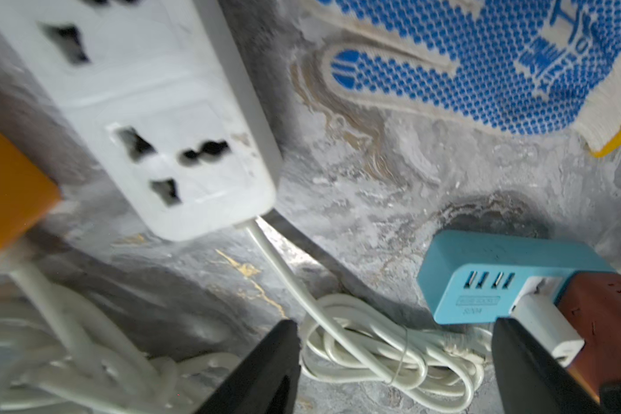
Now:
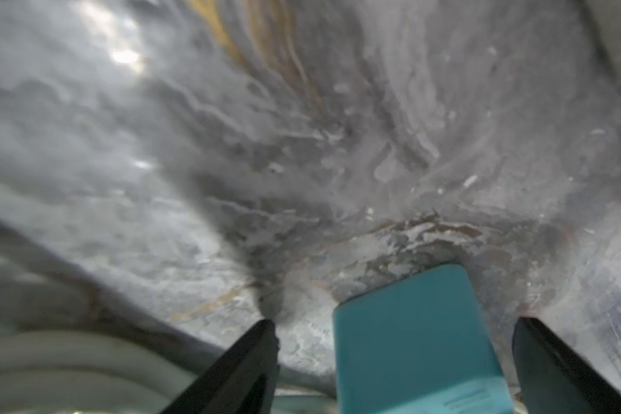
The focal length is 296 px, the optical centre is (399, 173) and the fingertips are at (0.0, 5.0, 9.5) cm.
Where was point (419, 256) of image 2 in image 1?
[453, 225]
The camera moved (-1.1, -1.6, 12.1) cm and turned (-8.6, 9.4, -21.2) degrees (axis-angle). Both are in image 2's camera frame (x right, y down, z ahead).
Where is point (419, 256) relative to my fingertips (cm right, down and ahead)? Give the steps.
Same point in image 1: (453, 225)
Lens distortion: small
Without the rotation = (453, 225) rotated by (8.6, -9.4, 21.2) degrees = (391, 187)
Parallax in y = 187 − 256 = -69 px
Pixels from centre = 187 − 173 = 14 px
Depth = (focal length × move down − pixels from centre × move ahead) ÷ parallax = (296 × (-1.6) − 14 × 12.1) ÷ (-69) = (-473.6 − 169.4) ÷ (-69) = -643 ÷ (-69) = 9.3 cm
Right of the camera = (x − centre x) × depth ÷ focal length = (419 − 399) × 9.3 ÷ 296 = 0.6 cm
Down from the camera = (y − centre y) × depth ÷ focal length = (256 − 173) × 9.3 ÷ 296 = 2.6 cm
Offset = (right, down, depth) − fingertips = (0.6, 2.6, 9.3) − (0.0, 5.0, 9.5) = (0.6, -2.4, -0.2) cm
Would closing now pinch that exact spot? no
